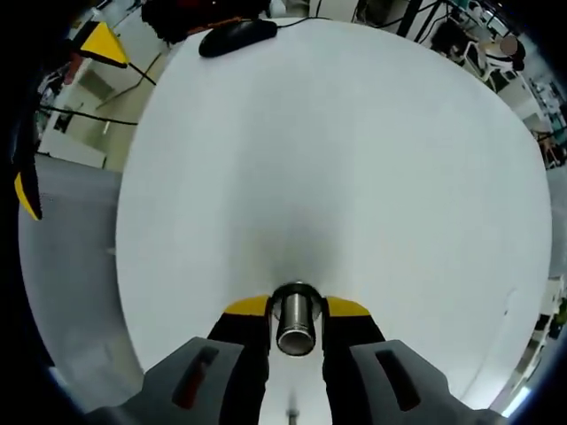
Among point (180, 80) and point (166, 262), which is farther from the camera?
point (180, 80)

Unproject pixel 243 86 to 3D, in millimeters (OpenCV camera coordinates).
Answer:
(-49, -137, 158)

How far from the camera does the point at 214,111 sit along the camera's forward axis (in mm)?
157

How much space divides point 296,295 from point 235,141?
135 mm

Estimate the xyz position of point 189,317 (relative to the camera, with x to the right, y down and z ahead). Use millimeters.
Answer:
(-94, 93, 139)

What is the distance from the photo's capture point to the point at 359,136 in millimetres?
149

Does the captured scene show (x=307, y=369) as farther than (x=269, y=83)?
No

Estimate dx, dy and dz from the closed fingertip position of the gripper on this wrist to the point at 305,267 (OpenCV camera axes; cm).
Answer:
(0.7, -2.3, 1.5)

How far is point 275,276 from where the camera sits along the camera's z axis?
140 mm

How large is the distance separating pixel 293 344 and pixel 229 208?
0.364ft

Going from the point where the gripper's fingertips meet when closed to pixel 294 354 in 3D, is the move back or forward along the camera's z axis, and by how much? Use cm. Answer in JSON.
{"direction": "back", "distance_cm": 5.3}

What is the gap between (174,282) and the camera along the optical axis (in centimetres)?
14.2

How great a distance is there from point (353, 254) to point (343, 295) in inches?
1.33

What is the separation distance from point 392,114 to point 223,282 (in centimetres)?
22.3

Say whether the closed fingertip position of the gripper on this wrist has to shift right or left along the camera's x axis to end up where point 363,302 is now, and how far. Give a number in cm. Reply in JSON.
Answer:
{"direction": "right", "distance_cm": 5.6}

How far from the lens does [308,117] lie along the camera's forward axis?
0.152 m

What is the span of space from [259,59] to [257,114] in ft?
0.300

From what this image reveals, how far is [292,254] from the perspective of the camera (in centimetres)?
14.1

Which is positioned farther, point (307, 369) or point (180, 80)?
point (180, 80)

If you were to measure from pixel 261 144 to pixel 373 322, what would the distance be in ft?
0.491

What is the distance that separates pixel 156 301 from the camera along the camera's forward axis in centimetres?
14.1

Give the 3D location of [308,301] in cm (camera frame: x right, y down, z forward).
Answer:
(1.2, 5.6, 11.5)

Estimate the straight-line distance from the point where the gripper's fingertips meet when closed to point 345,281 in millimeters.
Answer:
43

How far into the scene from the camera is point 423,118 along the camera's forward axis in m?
0.149

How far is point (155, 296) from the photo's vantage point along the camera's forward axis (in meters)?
0.142
